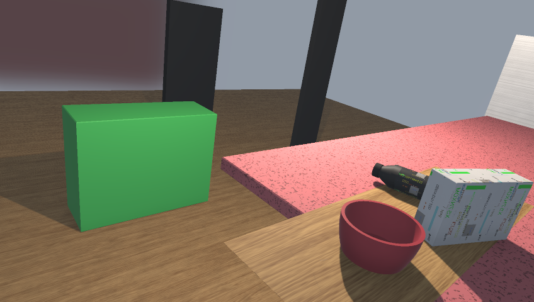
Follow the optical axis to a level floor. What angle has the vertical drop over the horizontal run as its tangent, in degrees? 21
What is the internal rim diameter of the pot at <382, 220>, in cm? 10.4
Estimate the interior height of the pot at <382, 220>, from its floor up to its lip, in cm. 4.9
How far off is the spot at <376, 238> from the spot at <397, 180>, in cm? 20.2
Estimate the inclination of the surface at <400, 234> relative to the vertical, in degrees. 14
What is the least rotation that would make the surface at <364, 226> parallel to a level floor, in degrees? 73
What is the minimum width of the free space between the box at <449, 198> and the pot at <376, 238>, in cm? 5.5
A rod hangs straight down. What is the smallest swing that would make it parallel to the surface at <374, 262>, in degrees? 15
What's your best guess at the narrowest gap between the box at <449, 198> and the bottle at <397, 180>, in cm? 5.4
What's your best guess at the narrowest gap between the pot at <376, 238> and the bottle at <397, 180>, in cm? 17.4
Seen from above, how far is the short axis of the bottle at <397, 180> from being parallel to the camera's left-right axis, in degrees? 55
